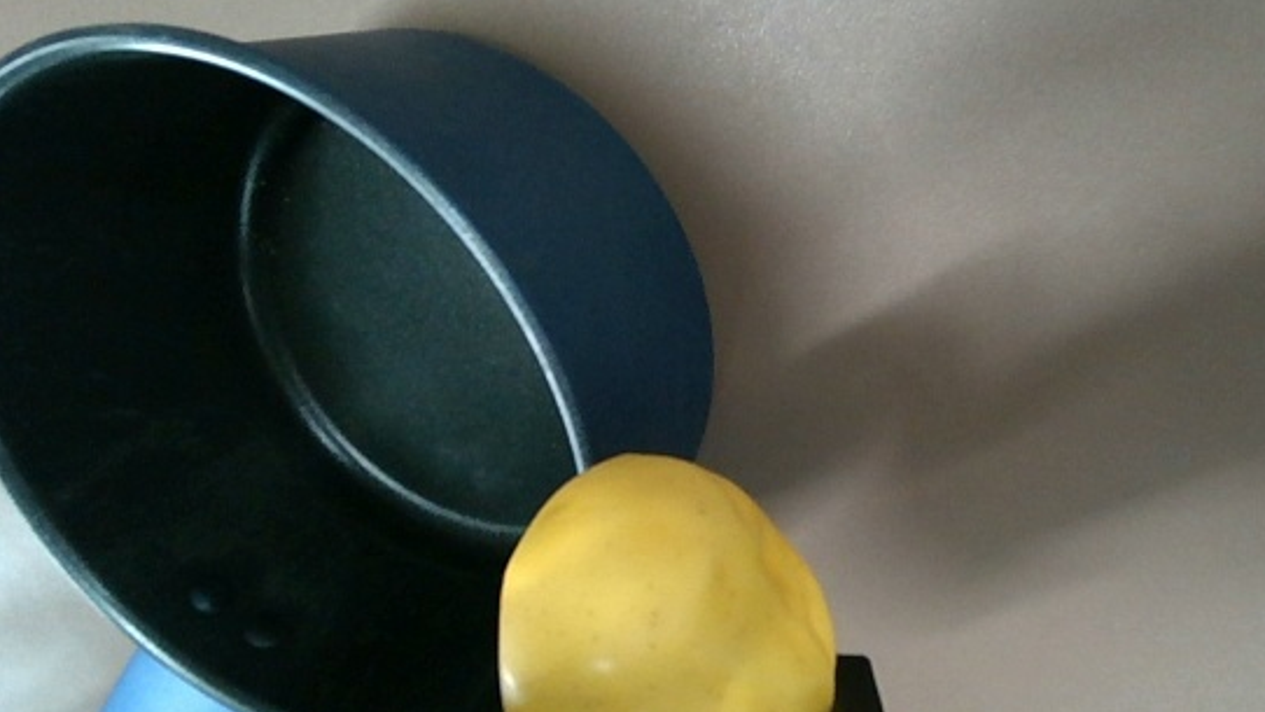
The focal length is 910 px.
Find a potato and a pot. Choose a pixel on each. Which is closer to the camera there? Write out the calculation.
Potato: pixel (666, 694), depth ≈ 13.2 cm
Pot: pixel (344, 348), depth ≈ 27.3 cm
Compare the depths: 13.2 < 27.3
Closer: potato
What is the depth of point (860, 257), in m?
0.225
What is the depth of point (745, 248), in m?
0.234
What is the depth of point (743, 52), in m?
0.215
